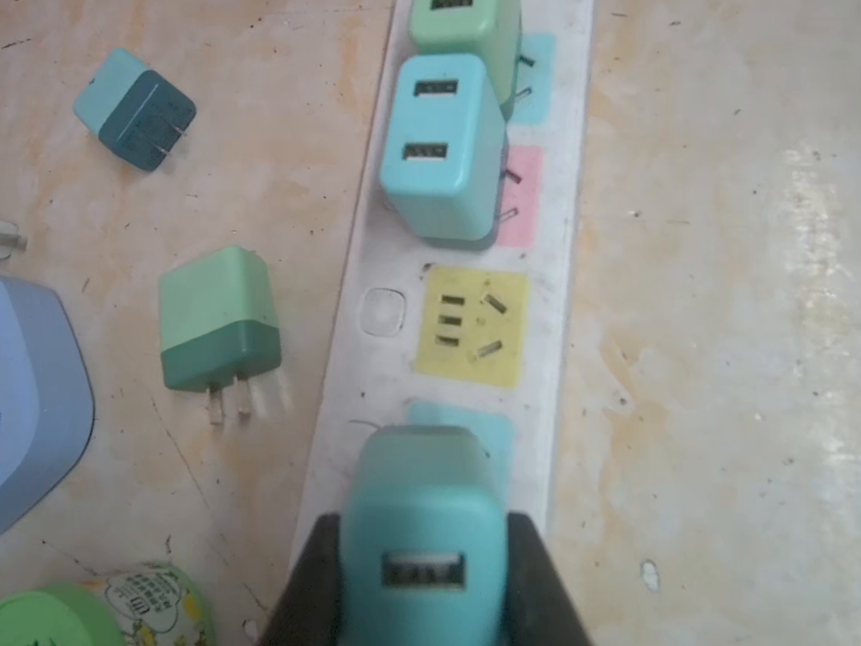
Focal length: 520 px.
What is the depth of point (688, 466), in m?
0.17
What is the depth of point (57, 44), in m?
0.32
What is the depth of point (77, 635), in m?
0.16
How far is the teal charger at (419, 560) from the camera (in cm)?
7.7
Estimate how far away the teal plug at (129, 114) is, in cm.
23.6
